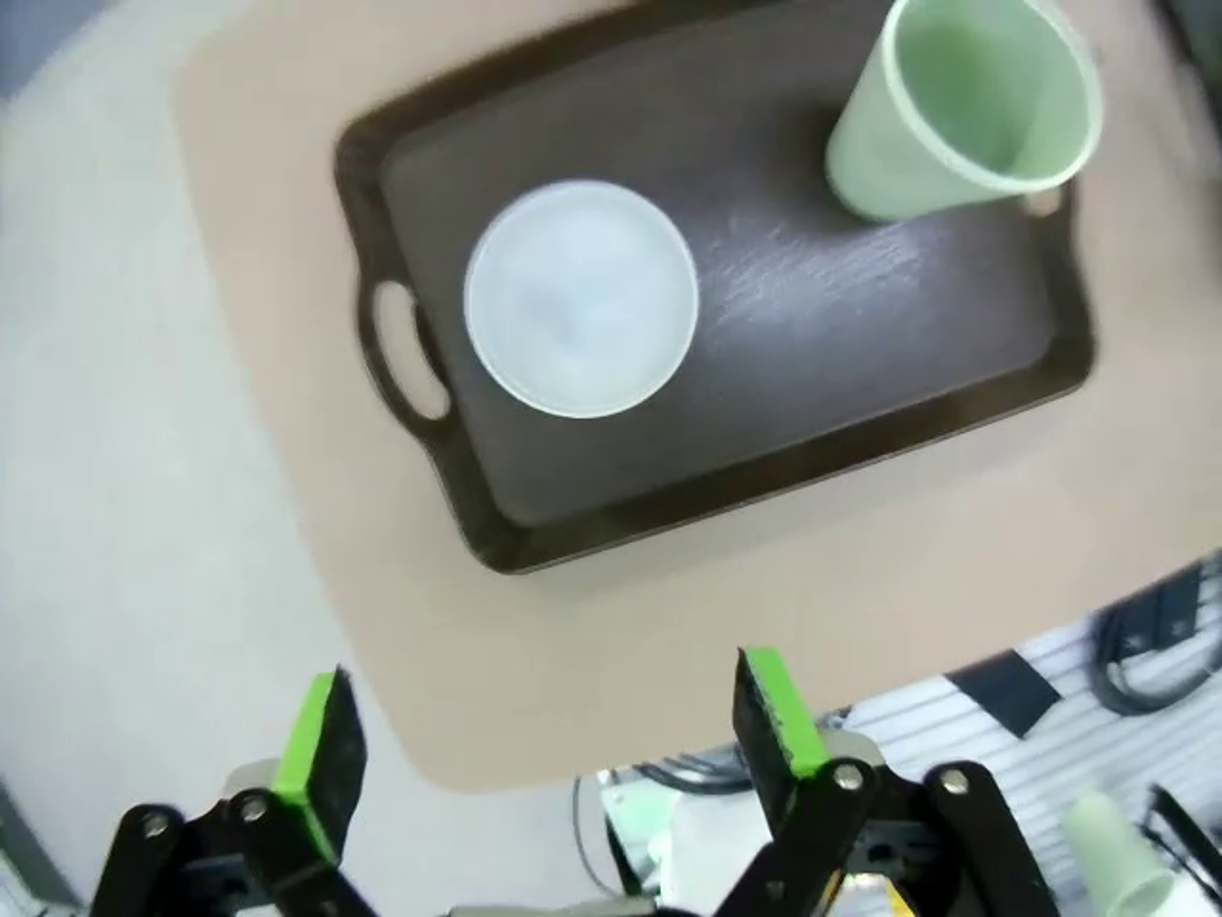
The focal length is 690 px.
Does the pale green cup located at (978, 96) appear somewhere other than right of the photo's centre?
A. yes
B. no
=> B. no
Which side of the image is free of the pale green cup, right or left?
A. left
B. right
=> A. left
